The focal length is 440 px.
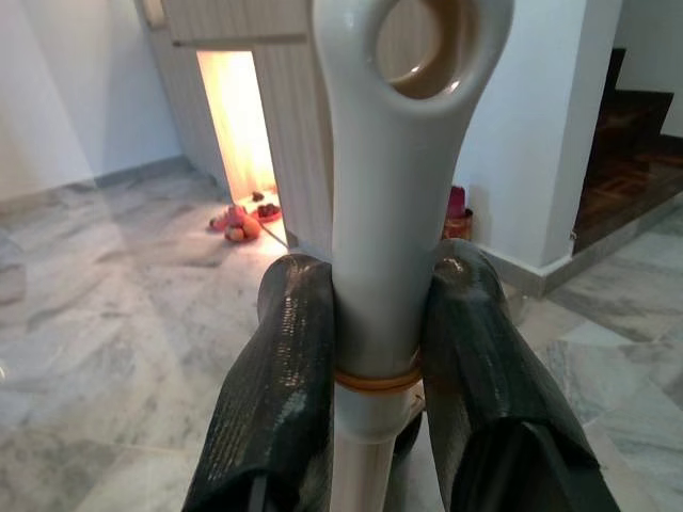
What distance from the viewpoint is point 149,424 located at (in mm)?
1022

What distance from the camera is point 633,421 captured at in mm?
924

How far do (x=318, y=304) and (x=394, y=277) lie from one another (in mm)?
14

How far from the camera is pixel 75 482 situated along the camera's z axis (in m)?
0.912

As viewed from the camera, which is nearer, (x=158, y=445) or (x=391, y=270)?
(x=391, y=270)

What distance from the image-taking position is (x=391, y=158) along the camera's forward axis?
0.066m

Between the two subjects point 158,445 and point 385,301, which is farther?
point 158,445

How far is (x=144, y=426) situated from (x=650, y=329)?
51.45 inches

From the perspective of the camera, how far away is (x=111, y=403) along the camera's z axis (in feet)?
3.568

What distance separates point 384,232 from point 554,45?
1.148 meters

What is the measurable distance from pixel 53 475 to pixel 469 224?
1.220 metres

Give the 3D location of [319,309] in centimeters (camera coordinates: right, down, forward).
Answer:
(-0.4, 0.9, 7.2)

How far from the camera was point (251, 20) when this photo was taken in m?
1.282

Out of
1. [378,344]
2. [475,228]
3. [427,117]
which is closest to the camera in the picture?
[427,117]

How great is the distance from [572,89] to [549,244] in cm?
43.1

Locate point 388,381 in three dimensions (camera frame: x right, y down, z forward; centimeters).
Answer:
(0.9, 2.6, 9.1)

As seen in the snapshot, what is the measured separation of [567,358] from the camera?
3.555 ft

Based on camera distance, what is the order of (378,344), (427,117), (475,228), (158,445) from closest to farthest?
(427,117), (378,344), (158,445), (475,228)

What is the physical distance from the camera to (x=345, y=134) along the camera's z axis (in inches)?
2.61

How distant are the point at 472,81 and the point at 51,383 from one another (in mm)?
1420

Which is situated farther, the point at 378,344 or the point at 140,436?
the point at 140,436

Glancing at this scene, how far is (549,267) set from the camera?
1.280 metres

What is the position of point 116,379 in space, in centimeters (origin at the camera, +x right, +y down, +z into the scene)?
(-61.5, 33.4, 116.2)
